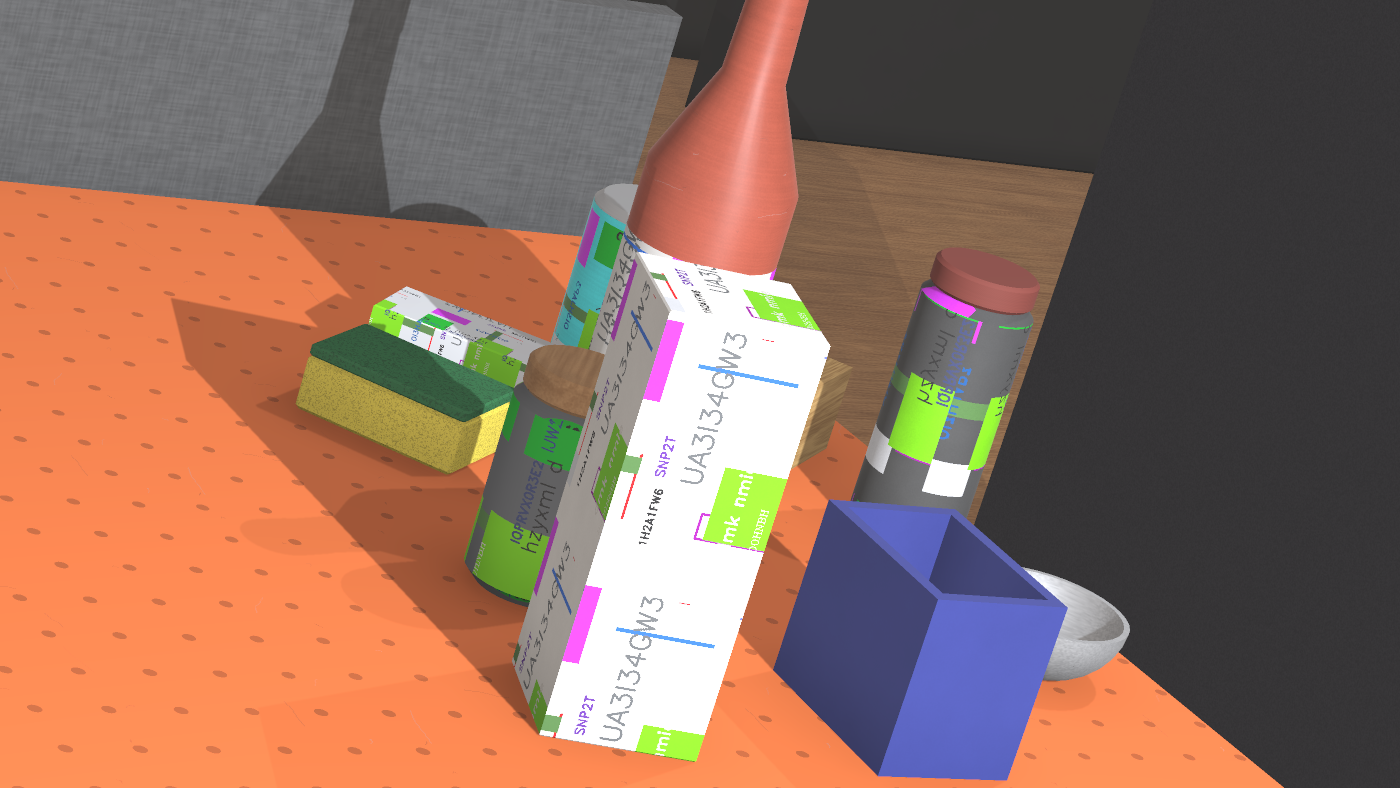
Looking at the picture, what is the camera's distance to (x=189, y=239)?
7.187 feet

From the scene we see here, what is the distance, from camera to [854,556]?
1.813 meters

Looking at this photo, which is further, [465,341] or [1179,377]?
[1179,377]

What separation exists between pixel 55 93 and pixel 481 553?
50.0cm

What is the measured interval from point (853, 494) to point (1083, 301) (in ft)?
1.870

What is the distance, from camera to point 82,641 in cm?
167.3

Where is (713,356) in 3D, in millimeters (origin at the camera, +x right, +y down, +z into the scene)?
(6, -16, 1666)

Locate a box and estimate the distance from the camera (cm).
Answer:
(668,507), 168.9 cm

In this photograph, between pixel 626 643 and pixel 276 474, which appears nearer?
pixel 626 643

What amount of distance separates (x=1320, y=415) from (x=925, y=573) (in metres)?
0.617

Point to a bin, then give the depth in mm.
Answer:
[918, 642], 1765 mm

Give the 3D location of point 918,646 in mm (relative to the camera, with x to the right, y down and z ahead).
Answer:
(97, 112, 1765)

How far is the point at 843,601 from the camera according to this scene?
181.8cm

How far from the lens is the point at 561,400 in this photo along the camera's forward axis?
181.2 centimetres

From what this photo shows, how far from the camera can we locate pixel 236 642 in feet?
5.633

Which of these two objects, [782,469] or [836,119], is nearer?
[782,469]

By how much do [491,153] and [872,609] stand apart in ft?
2.133

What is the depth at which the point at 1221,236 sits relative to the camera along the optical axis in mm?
2504

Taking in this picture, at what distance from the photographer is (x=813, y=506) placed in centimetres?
208.5
